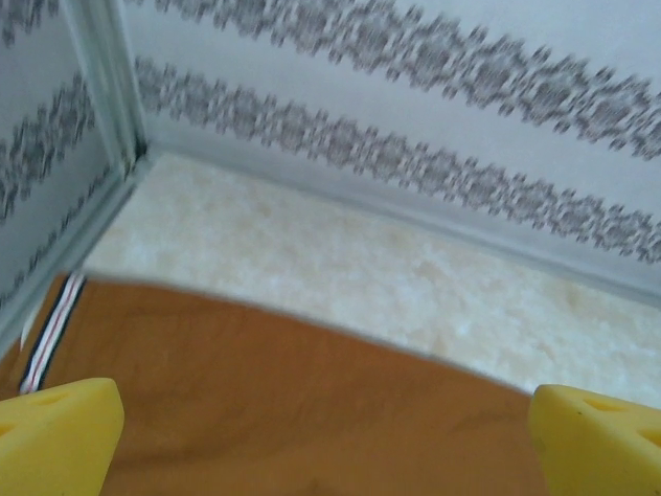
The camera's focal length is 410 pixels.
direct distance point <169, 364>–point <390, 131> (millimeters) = 333
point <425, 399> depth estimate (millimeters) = 397
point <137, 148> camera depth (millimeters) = 535
